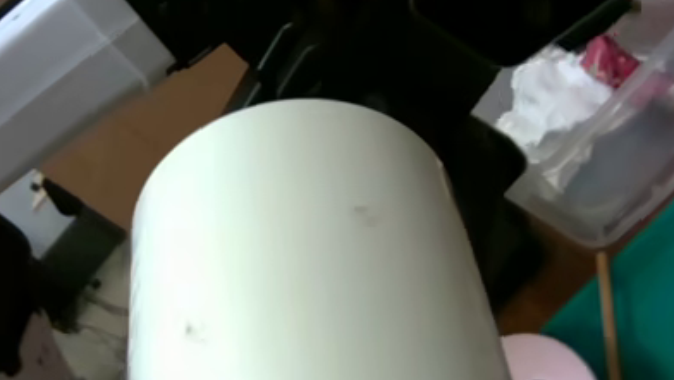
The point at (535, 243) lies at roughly 482 mm from the camera.
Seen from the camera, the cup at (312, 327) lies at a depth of 79 mm.
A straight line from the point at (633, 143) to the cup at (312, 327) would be 420 mm long.
